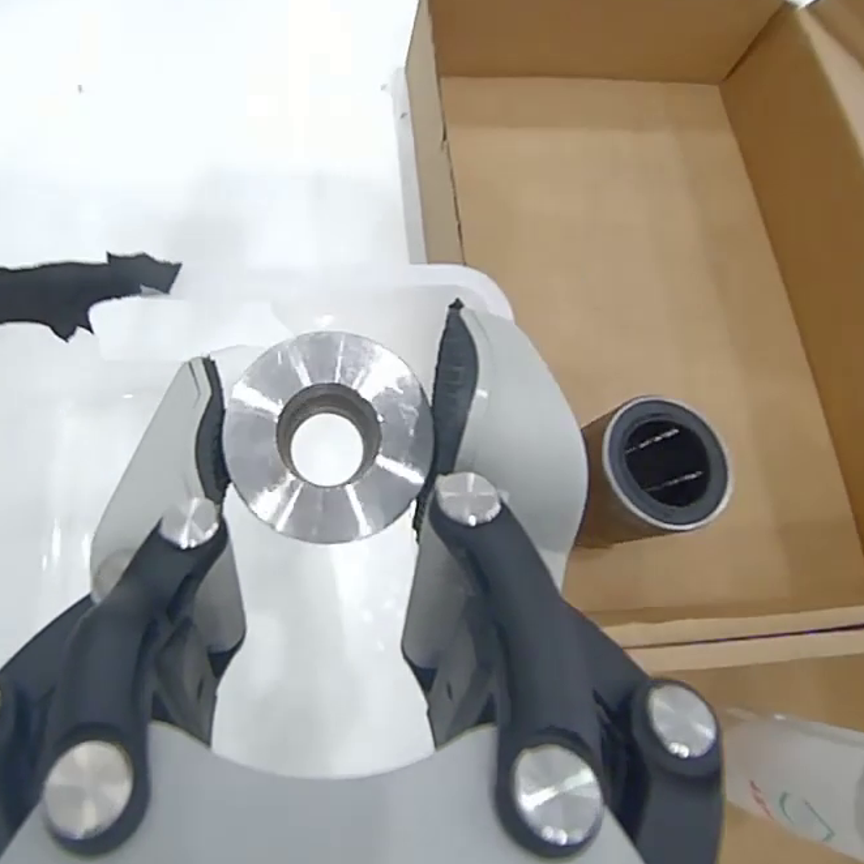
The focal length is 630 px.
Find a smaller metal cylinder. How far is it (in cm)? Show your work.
Location: (659, 471)
Edges: (633, 400), (658, 533)
Span in pixels = √((658 - 633)² + (533 - 400)²) = 135 px
Actual span ≈ 5.0 cm
Depth = focal length · actual span / span in pixels = 630 · 5.0 / 135 = 23.3 cm
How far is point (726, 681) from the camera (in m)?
0.27
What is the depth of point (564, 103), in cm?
37.2
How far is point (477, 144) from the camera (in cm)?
35.7
